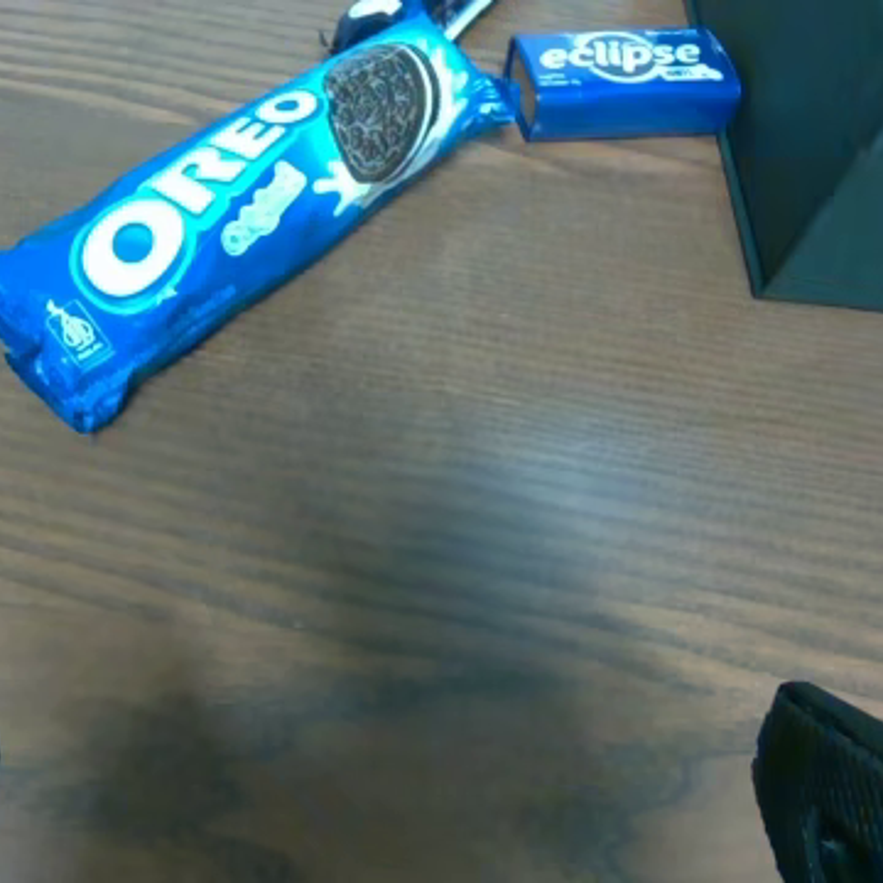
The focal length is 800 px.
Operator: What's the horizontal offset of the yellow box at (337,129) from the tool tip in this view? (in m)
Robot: No yellow box in view.
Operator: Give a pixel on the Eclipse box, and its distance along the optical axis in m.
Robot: (626,82), 0.278 m
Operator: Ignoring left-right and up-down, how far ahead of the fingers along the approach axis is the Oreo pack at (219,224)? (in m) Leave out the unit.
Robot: 0.145
